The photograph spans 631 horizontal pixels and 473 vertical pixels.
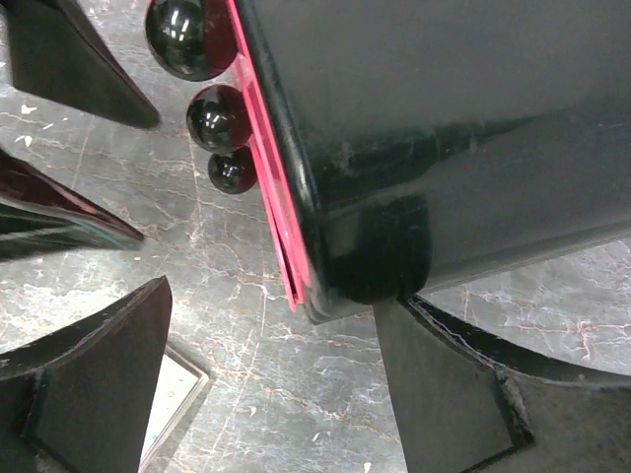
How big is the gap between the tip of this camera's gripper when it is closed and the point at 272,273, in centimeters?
12.2

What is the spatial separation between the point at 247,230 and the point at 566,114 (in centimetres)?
20.1

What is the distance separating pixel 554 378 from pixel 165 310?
0.11 metres

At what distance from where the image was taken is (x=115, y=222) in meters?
0.18

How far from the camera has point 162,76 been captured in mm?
299

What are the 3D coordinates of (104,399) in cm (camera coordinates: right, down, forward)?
(-4.6, 3.5, 8.8)

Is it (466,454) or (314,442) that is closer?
(466,454)

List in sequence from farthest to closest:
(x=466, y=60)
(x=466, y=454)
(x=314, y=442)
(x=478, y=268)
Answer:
1. (x=314, y=442)
2. (x=478, y=268)
3. (x=466, y=60)
4. (x=466, y=454)

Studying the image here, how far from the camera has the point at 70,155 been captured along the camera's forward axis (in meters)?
0.28

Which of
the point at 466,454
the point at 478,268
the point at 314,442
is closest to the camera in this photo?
the point at 466,454

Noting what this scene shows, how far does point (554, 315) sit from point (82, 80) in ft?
0.98

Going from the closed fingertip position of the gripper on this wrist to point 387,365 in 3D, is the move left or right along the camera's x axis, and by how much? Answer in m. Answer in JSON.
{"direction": "right", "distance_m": 0.038}

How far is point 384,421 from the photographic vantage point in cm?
25.3

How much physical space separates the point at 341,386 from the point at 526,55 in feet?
0.67

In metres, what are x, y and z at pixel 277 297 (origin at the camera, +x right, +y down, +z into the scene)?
(-0.024, 0.038, 0.267)

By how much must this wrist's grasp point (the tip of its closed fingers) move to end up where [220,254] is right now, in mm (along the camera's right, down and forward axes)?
(-46, -5, 123)

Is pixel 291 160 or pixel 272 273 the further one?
pixel 272 273

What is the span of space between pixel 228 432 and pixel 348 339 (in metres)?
0.09

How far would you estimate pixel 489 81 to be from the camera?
101mm

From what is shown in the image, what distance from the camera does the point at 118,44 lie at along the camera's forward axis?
0.997ft

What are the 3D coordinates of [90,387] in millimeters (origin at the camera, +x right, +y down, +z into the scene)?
(-45, 30, 80)

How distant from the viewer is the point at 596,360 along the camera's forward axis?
10.49 inches

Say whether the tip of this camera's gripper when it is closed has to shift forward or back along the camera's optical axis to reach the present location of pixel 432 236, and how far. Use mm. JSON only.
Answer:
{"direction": "back", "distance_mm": 39}

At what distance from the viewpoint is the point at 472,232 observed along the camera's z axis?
0.11 m

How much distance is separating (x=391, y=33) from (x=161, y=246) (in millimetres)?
216

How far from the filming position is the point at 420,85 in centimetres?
9.9

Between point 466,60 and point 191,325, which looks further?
point 191,325
